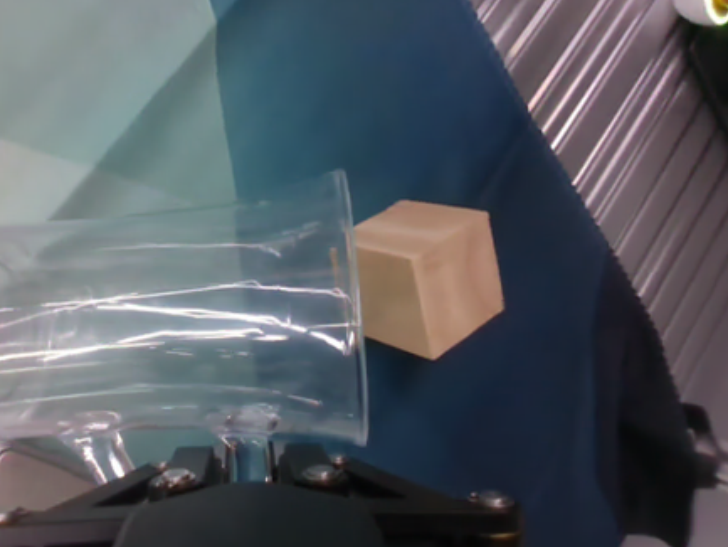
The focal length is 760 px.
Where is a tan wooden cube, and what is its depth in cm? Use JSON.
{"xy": [424, 243], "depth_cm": 38.1}
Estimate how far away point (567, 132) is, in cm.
53.1
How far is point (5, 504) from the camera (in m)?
0.314
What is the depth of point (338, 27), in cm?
39.7
